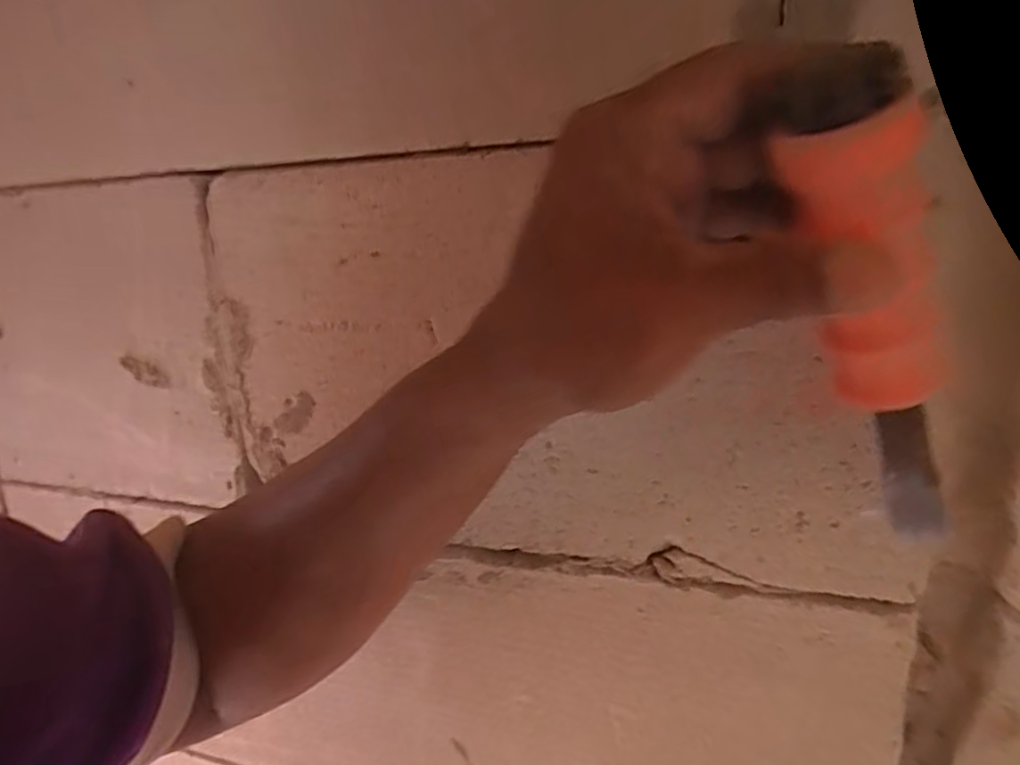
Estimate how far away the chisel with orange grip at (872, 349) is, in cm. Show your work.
Opposite edges: (866, 43), (900, 534)
Actual size ≈ 14.4 cm
Size in pixels = √((900 - 866)² + (534 - 43)²) = 492 px
Focal length ≈ 660 px
Distance = focal length · actual size / size in pixels = 660 · 14.4 / 492 = 19.3 cm
